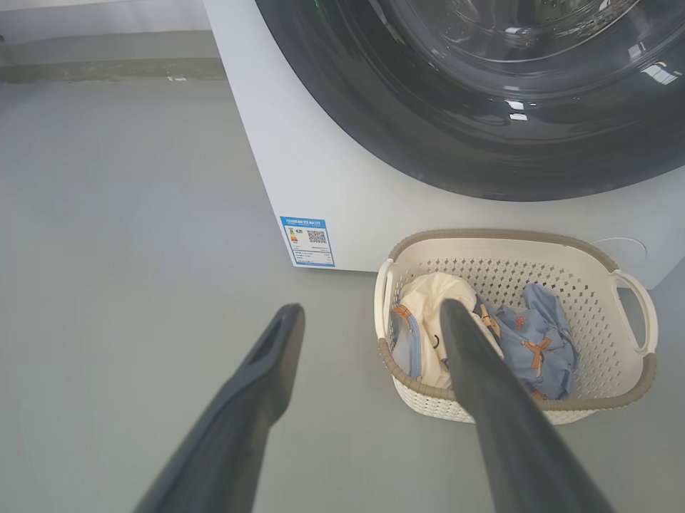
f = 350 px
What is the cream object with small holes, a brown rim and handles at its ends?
A laundry basket
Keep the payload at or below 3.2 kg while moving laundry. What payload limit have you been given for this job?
3.2 kg
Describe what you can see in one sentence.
A cream basket with some clothes in it sits on a grey floor in front of a white front-loading washing machine, with two dark gripper fingers in the foreground.
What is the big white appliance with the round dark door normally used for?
It is normally used for washing clothes.
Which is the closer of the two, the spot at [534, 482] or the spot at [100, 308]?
Pretty sure it's the spot at [534, 482].
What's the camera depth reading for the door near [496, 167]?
Looks like 34.0 cm.
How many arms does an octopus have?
Eight arms
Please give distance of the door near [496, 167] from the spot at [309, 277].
Estimated: 34.7 cm.
